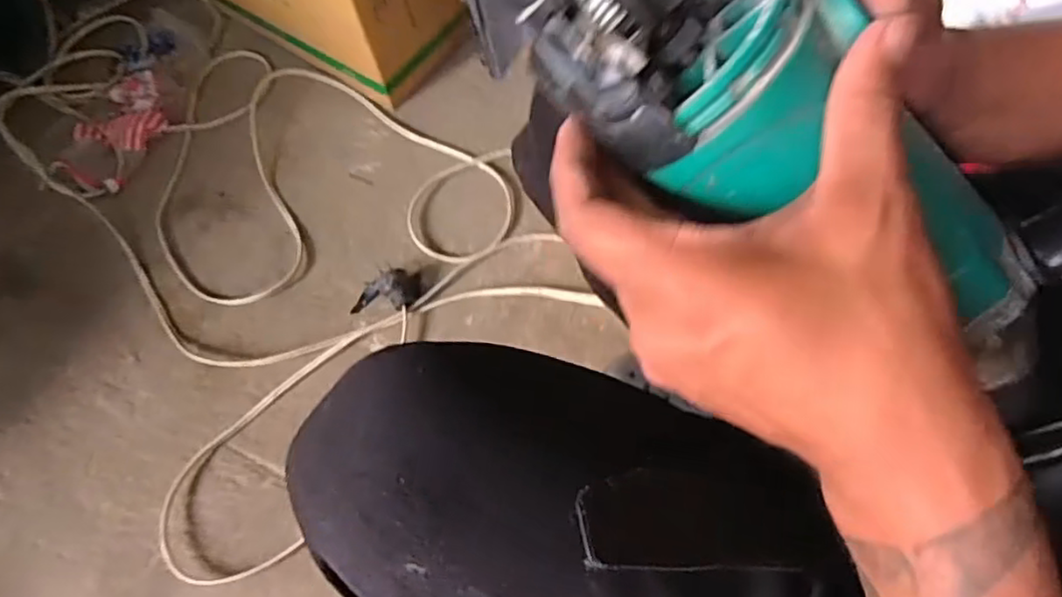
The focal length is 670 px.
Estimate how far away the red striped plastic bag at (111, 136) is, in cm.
86.2
